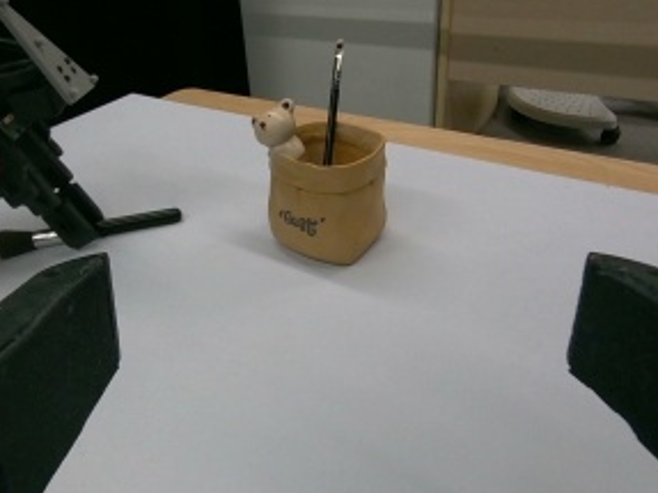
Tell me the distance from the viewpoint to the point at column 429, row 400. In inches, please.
10.0 in.

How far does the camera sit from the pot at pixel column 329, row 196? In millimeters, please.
312 mm.

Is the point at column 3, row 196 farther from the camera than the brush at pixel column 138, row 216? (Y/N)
N.

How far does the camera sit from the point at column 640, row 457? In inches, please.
8.8 in.

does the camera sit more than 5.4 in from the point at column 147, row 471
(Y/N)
Y.

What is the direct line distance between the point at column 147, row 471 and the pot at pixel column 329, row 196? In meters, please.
0.181 m.

